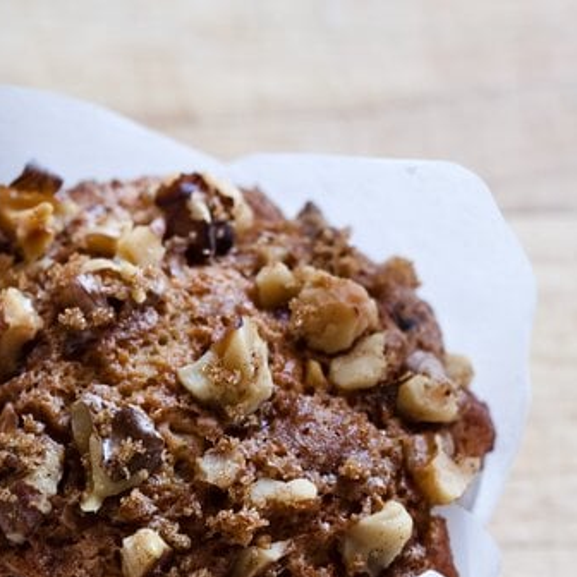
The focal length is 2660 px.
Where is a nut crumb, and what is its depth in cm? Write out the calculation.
Location: (232, 373)
Edge pixels: (205, 402), (263, 340)
Size in pixels = √((263 − 205)² + (402 − 340)²) = 85 px
True size ≈ 1.2 cm
Distance = focal length × true size ÷ size in pixels = 2660 × 1.2 ÷ 85 = 37.6 cm
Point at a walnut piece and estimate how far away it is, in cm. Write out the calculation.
Location: (114, 447)
Edge pixels: (102, 397), (119, 493)
Size in pixels = √((119 − 102)² + (493 − 397)²) = 97 px
True size ≈ 1.3 cm
Distance = focal length × true size ÷ size in pixels = 2660 × 1.3 ÷ 97 = 35.6 cm
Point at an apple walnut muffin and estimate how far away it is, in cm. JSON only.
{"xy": [163, 435], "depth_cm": 36.6}
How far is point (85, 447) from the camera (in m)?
0.366
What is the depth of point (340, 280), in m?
0.378
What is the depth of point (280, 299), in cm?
38.1
